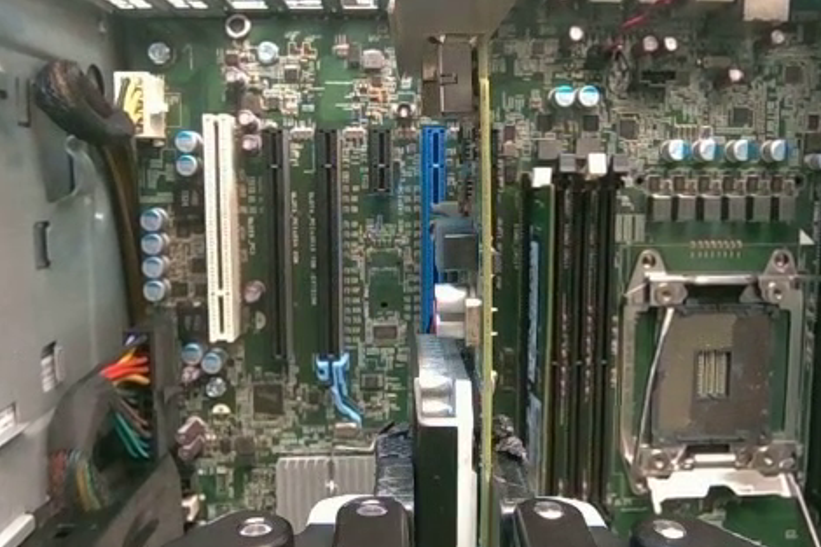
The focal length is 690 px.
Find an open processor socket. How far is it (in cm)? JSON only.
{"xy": [711, 376], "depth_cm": 28.4}
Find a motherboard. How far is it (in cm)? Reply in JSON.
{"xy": [296, 257], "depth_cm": 27.4}
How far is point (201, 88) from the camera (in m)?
0.266
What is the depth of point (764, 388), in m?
0.286
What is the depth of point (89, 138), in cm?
21.1
